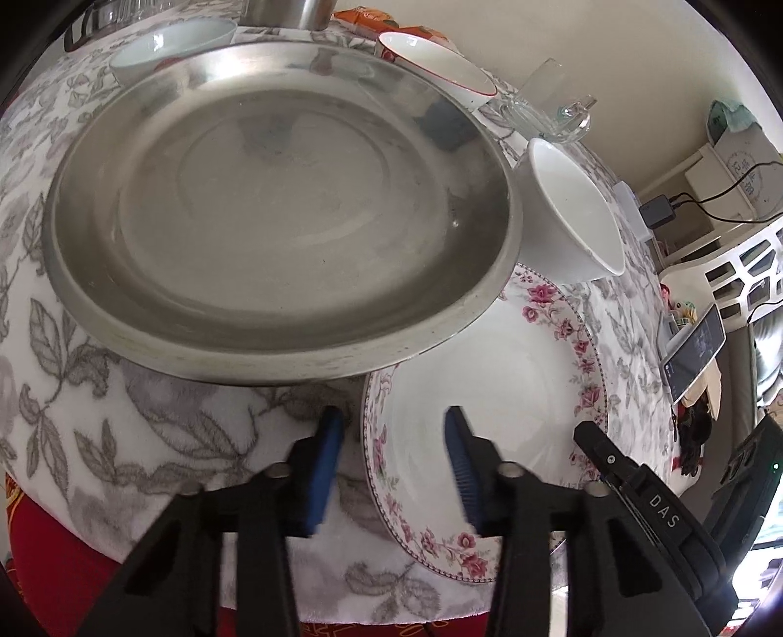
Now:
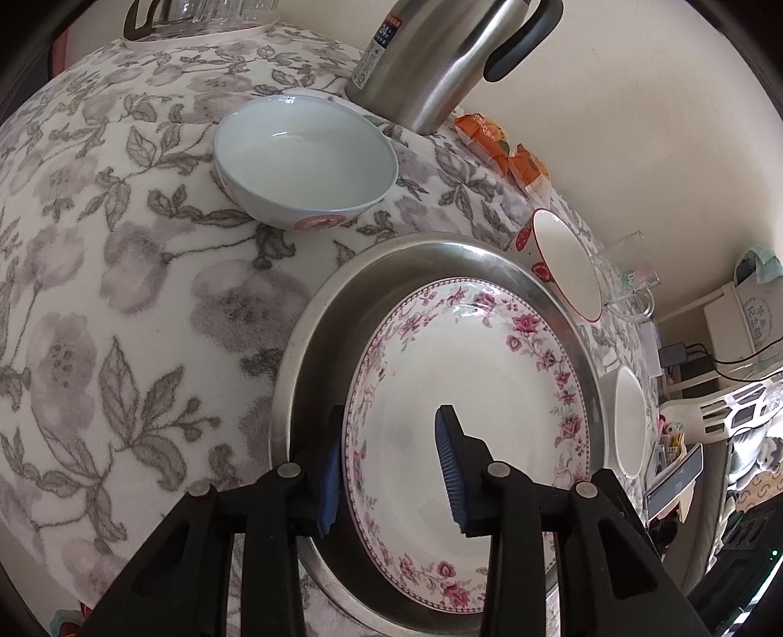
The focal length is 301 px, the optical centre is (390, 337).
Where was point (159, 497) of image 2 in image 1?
[34, 281]
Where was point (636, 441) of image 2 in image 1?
[608, 244]
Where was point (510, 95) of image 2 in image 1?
out of view
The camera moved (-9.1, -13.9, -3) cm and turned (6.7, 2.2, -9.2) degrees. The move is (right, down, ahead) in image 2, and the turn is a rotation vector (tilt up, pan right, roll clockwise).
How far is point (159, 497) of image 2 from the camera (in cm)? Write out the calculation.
In image 1: (34, 281)
Lens distortion: too large to triangulate
Depth by eye: about 10.1 cm
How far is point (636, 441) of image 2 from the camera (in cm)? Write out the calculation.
In image 1: (608, 244)
Lens distortion: too large to triangulate
Depth by eye: about 23.3 cm
